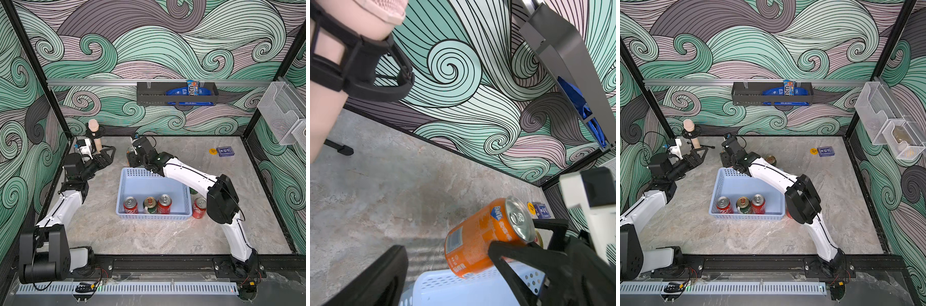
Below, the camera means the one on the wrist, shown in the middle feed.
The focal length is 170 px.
Q: How far is the fingertip position from the orange can at pixel <479, 237>?
A: 11.7 centimetres
